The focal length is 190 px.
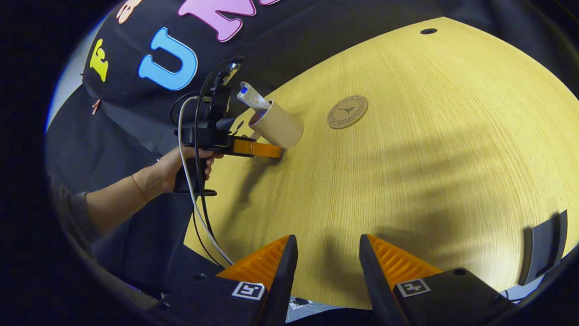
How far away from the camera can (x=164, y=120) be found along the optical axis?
0.924 meters

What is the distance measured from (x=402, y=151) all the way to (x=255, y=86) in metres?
0.704

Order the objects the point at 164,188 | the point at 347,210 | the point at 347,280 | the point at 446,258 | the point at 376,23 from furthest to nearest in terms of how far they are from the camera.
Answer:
the point at 376,23, the point at 164,188, the point at 347,210, the point at 347,280, the point at 446,258

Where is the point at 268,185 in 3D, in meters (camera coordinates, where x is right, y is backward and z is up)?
(-0.042, -0.369, -0.051)

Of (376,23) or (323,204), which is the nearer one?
(323,204)

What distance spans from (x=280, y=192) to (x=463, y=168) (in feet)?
0.913

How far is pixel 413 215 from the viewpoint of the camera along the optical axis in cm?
14.3

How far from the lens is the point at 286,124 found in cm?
37.2

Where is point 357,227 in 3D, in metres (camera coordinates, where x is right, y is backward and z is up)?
(0.070, -0.182, -0.080)

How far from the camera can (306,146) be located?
34.9cm

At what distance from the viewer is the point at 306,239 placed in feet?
0.737

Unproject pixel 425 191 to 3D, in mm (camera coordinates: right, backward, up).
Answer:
(129, -145, -34)

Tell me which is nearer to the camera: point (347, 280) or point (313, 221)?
point (347, 280)

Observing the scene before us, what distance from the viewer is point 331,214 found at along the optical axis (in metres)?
0.219

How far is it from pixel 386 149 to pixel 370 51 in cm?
38.9

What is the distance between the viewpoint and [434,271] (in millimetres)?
67

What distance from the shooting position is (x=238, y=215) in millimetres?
393

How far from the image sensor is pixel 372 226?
169 mm

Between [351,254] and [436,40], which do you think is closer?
[351,254]

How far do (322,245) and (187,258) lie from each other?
48.12 inches

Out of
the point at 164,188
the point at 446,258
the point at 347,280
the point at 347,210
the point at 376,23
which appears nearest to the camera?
the point at 446,258

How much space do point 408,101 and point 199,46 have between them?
0.730 m

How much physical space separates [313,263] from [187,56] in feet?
2.766
